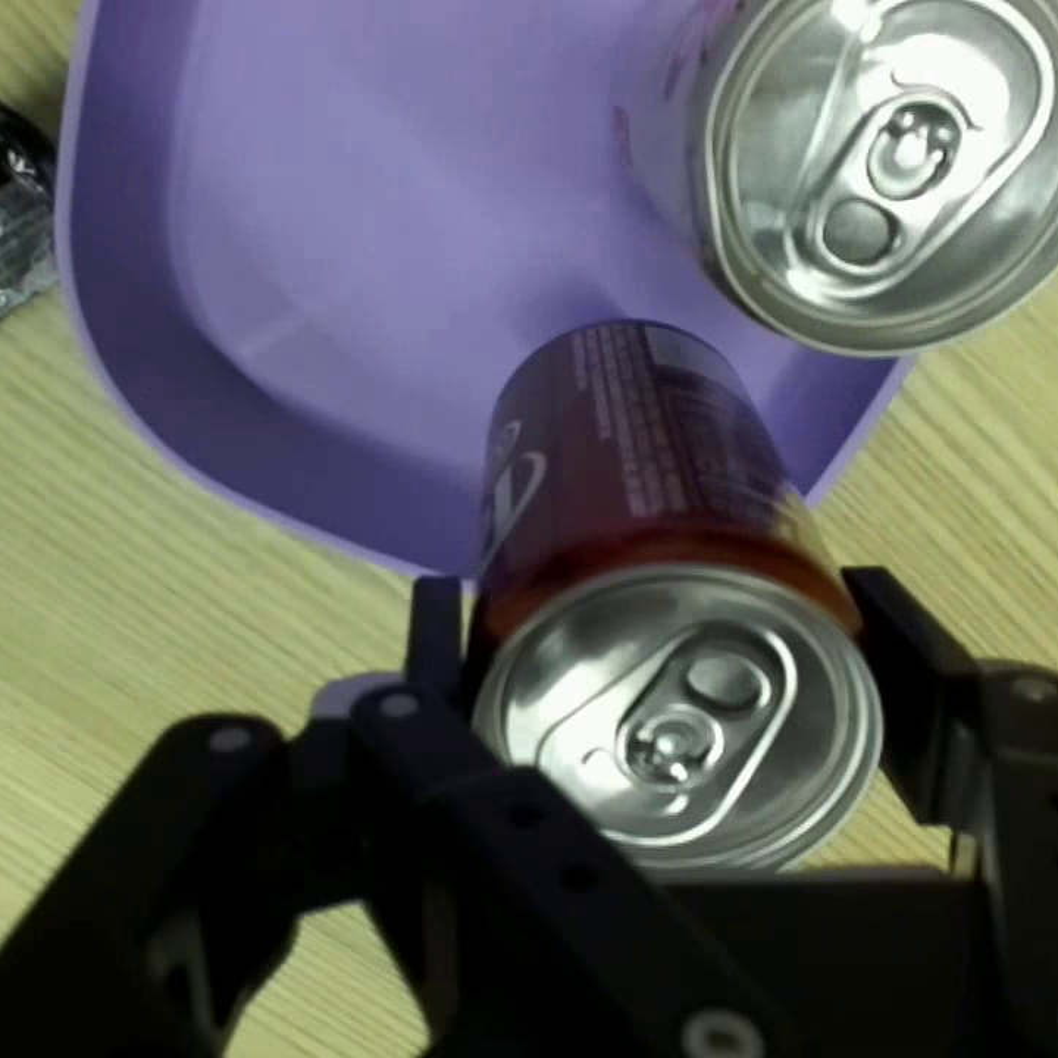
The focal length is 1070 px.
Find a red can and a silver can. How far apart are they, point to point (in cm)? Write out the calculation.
Red can: pixel (638, 479), depth ≈ 15.0 cm
Silver can: pixel (676, 692), depth ≈ 14.1 cm
Gap across the image ≈ 2.9 cm
Depth gap = 15.0 - 14.1 = 0.9 cm
Straight-line distance = √(gap across the image² + depth gap²) = √(2.9² + 0.9²) = 3.0 cm
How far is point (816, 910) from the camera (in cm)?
9.0
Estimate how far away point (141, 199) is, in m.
0.248
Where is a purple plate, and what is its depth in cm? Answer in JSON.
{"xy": [357, 215], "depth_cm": 25.4}
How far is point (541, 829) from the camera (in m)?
0.090
